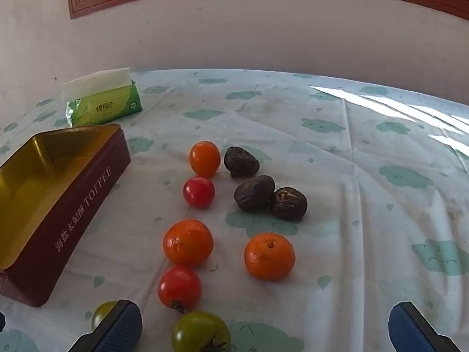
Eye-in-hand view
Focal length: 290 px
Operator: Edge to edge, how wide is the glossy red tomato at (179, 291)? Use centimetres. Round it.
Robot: 3
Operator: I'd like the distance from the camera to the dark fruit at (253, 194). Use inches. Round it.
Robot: 10
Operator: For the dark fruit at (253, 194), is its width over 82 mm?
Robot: no
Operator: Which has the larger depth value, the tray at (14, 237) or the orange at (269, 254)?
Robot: tray
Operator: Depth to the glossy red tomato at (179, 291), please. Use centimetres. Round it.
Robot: 19
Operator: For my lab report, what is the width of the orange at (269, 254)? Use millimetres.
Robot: 38
